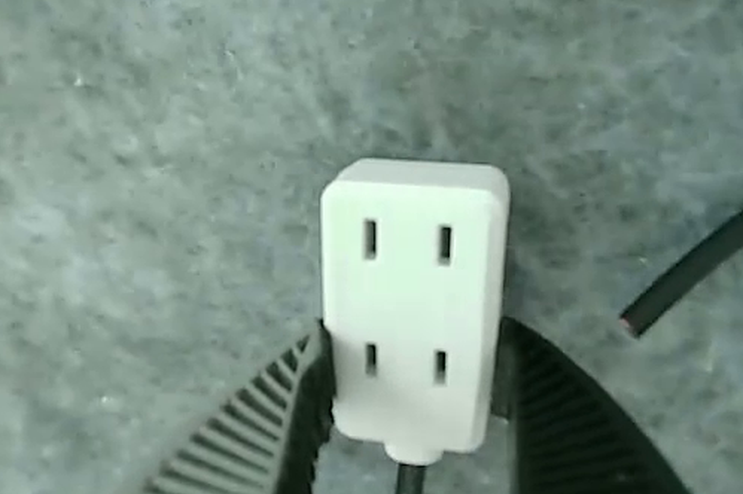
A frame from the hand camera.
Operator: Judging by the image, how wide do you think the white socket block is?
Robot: A gripper closing on the white socket block needs an opening of about 30mm.
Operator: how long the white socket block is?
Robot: The maximum extent of the white socket block is roughly 54mm.
